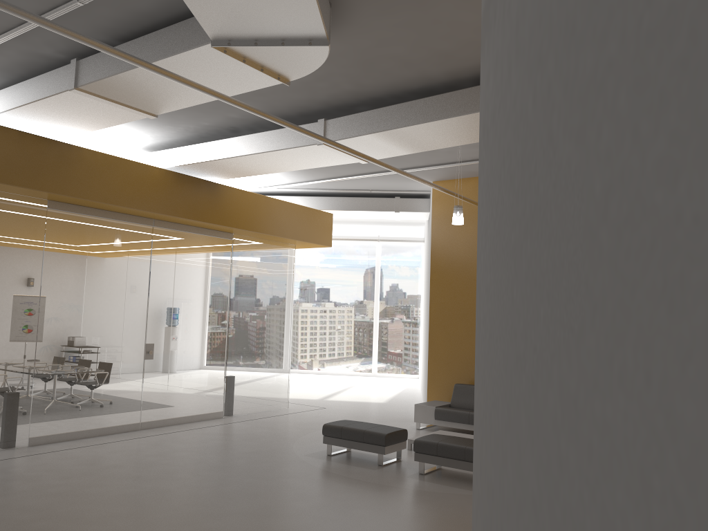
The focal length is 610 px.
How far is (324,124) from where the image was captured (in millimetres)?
7730

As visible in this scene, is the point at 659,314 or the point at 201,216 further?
the point at 201,216

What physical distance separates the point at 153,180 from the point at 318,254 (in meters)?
11.1

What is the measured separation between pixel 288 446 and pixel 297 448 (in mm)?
174

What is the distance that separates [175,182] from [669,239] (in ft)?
30.2

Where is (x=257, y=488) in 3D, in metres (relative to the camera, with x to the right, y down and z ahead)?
(-1.02, 2.36, 6.49)

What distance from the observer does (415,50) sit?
6.08 m

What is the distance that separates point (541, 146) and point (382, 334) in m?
18.0

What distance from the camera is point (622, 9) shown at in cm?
116

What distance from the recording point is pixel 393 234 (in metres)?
19.1

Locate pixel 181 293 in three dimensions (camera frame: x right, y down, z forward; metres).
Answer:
(-2.85, 0.46, 10.14)

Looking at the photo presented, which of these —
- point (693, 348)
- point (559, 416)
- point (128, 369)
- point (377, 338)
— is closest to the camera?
point (693, 348)

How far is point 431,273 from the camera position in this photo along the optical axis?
1161 centimetres

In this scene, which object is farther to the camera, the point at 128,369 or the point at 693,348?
the point at 128,369

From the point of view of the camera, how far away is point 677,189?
90 centimetres

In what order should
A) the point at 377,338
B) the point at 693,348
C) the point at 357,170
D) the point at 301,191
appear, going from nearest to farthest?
the point at 693,348 → the point at 357,170 → the point at 301,191 → the point at 377,338

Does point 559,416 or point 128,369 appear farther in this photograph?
point 128,369

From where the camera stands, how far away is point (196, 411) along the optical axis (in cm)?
1034

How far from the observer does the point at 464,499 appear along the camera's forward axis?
20.9 ft

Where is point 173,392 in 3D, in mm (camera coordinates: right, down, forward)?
(-2939, 2062, 9967)

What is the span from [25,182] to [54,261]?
1.25 m

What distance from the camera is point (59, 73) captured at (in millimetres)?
6583

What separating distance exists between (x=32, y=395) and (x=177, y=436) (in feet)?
6.73
